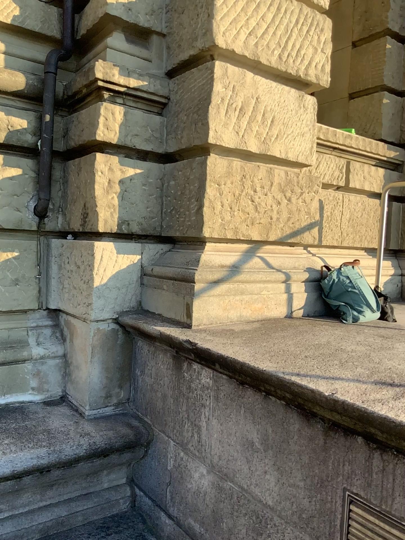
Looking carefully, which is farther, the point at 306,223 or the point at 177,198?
the point at 306,223

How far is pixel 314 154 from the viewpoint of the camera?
3012mm

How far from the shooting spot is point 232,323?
236 cm

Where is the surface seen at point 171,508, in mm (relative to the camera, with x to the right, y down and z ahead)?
(-166, 1312, 2402)

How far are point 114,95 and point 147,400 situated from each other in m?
1.80

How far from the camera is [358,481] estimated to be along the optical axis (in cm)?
144

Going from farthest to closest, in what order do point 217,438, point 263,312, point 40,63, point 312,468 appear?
point 40,63 > point 263,312 > point 217,438 > point 312,468

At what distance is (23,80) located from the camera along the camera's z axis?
280 centimetres

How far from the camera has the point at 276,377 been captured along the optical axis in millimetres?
1580

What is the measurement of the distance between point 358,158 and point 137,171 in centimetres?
220

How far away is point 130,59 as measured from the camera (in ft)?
8.86

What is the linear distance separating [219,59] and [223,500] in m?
2.28

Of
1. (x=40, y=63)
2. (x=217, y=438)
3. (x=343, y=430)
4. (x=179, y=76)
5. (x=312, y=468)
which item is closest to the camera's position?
(x=343, y=430)

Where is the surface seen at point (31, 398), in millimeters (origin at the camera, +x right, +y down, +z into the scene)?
(-1043, 825, 2742)

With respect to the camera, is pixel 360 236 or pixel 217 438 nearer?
pixel 217 438

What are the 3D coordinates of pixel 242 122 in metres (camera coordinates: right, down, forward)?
(0.23, -0.81, 2.54)

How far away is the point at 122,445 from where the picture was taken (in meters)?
2.42

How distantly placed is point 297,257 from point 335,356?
1182mm

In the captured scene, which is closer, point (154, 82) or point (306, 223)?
point (154, 82)

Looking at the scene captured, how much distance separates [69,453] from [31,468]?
183 mm

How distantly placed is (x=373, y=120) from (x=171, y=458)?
141 inches

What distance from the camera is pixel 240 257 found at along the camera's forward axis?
2553 mm

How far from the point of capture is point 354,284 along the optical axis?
8.98 feet
